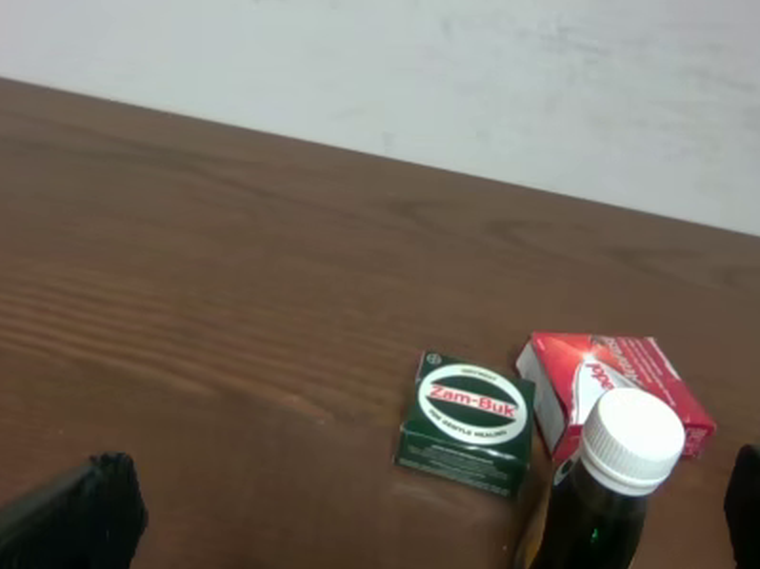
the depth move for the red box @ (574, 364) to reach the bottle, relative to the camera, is closer
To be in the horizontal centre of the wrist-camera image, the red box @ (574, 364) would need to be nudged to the left.
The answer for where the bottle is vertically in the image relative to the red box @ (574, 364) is down.
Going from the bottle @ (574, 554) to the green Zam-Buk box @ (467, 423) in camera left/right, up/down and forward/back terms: 1.1 inches left, 0.8 inches up and 3.6 inches forward.
